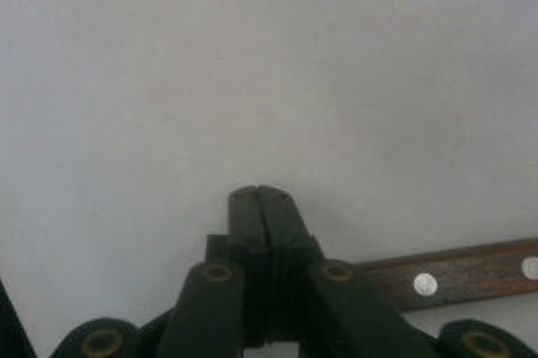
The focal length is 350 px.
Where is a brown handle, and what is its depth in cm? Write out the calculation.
Location: (478, 272)
Endpoints: (463, 249), (470, 299)
Apparent span = sqrt((470 - 463)^2 + (299 - 249)^2) = 50 px
Real span: about 1.4 cm
Depth = focal length * real span / apparent span = 350 * 1.4 / 50 = 9.8 cm
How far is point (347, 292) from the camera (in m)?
0.063
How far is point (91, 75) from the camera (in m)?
0.134
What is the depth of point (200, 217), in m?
0.116
